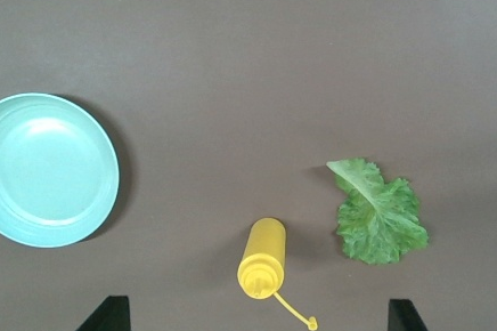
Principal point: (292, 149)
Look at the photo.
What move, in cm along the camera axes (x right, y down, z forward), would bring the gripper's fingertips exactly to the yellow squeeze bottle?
(-2.1, 6.4, 27.7)
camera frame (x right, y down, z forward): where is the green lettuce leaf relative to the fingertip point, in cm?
(12.3, 4.2, 40.8)
